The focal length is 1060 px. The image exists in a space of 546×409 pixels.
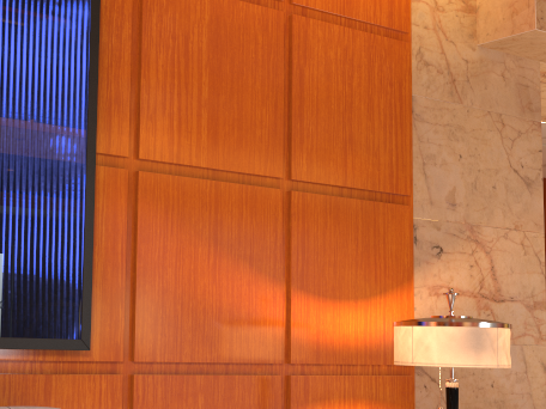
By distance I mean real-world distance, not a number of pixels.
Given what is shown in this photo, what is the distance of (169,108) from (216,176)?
1.19 ft

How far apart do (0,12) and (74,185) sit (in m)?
0.69

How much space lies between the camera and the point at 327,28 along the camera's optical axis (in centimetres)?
492

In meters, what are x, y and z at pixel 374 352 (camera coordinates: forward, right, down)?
(4.91, 0.45, 0.67)

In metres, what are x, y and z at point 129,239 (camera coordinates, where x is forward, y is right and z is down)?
(4.14, -0.56, 0.14)

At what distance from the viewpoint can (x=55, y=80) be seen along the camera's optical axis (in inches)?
154

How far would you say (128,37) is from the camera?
165 inches

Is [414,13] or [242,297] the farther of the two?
[414,13]

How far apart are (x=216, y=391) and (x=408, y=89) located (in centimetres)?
184

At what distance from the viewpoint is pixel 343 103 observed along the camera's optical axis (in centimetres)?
494

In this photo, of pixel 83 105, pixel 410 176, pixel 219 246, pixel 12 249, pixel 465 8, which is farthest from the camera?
pixel 465 8

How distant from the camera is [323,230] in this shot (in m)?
4.79

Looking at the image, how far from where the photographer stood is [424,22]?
5428 mm

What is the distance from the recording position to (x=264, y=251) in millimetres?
4550

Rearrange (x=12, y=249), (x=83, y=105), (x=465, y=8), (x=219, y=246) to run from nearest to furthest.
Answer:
(x=12, y=249)
(x=83, y=105)
(x=219, y=246)
(x=465, y=8)

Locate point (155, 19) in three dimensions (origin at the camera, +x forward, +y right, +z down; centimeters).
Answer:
(429, -48, -75)

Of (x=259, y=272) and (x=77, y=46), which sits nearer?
(x=77, y=46)

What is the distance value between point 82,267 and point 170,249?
0.45 m

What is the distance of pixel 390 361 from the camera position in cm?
498

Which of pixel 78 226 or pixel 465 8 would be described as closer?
pixel 78 226

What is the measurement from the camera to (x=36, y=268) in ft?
12.4

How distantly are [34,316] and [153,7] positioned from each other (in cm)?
137

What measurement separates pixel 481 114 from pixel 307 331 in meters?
1.69
